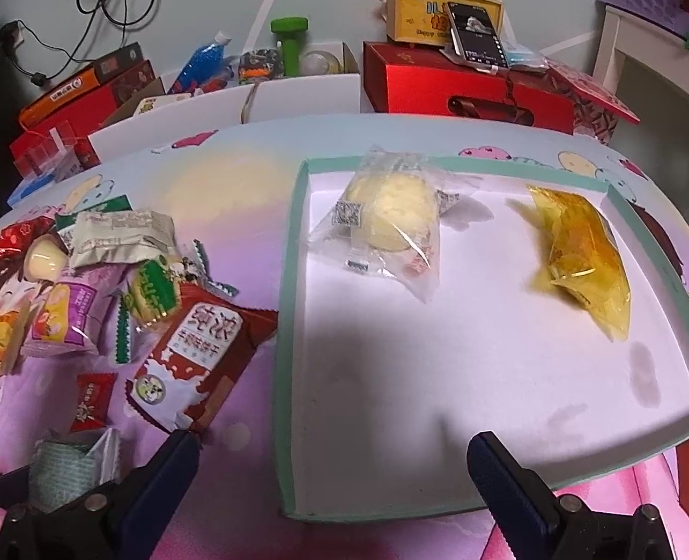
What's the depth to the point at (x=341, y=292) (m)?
0.191 metres
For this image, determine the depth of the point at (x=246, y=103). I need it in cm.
38.2 centimetres
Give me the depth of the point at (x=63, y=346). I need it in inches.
5.9 inches
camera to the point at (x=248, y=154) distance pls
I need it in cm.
31.0 centimetres
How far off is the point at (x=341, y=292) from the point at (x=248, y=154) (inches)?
8.1 inches
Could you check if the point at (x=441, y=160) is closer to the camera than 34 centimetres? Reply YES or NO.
YES
